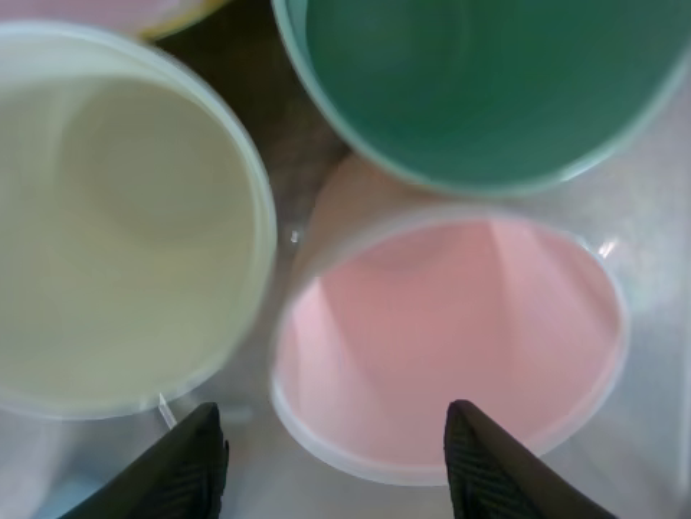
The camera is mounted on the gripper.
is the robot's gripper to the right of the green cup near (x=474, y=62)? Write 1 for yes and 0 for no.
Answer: 0
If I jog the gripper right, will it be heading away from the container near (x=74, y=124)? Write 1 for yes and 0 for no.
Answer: 1
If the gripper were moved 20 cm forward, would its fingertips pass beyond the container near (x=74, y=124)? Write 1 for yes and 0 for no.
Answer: 1
